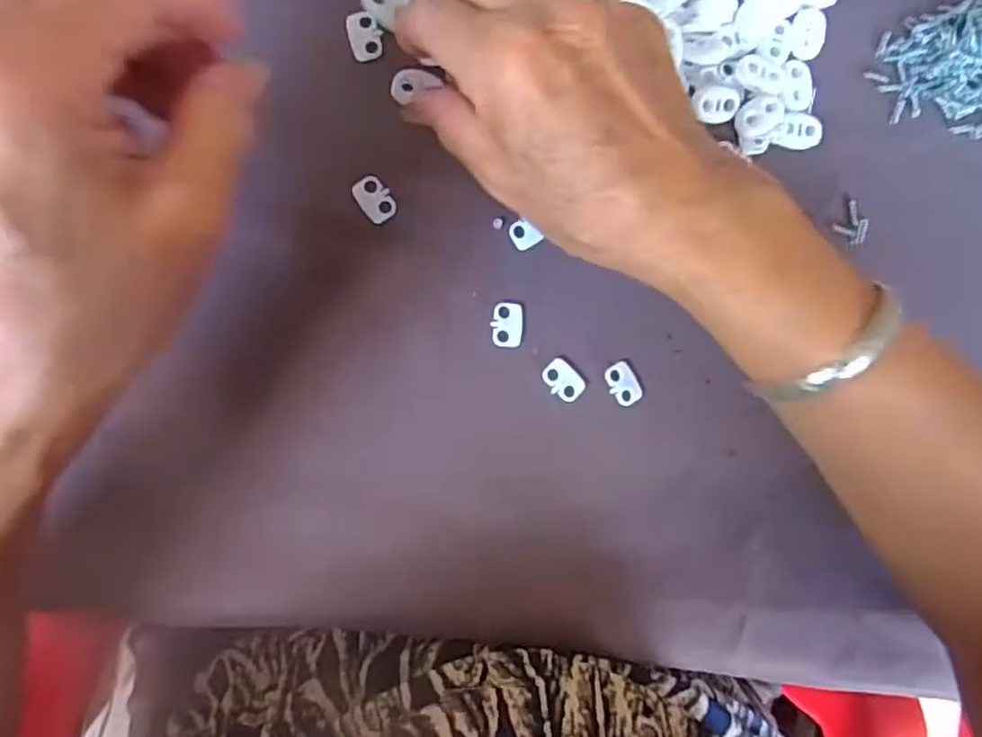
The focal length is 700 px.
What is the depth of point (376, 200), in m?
0.282
